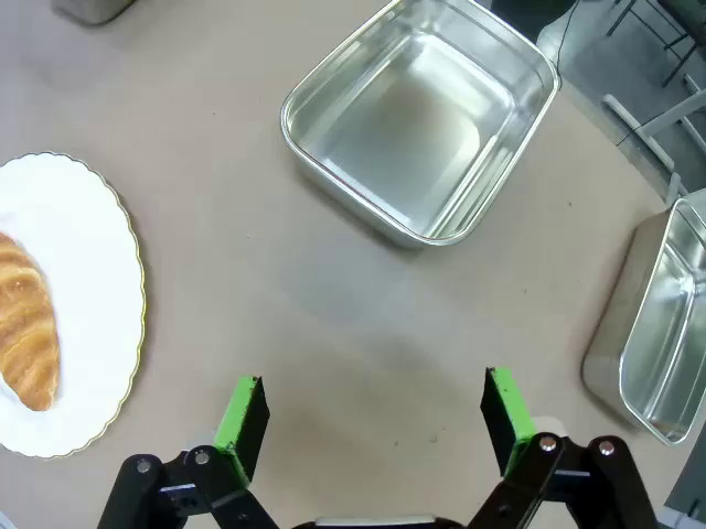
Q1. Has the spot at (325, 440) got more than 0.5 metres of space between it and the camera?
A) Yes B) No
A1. B)

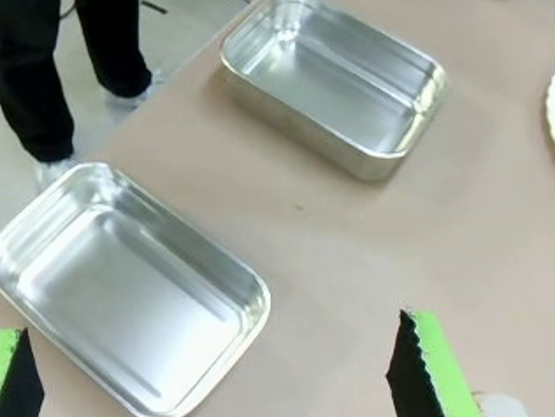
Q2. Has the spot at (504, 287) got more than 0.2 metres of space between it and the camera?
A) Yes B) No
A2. A)

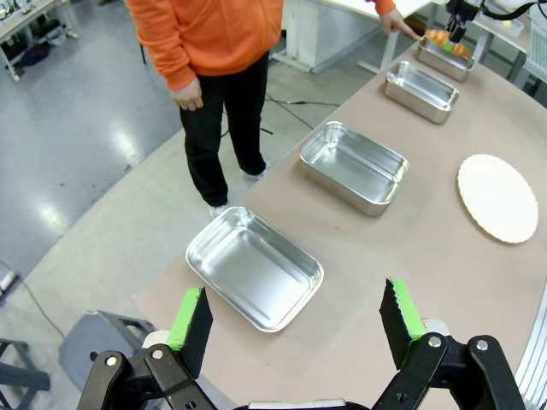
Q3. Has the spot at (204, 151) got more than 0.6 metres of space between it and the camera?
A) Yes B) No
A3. A)

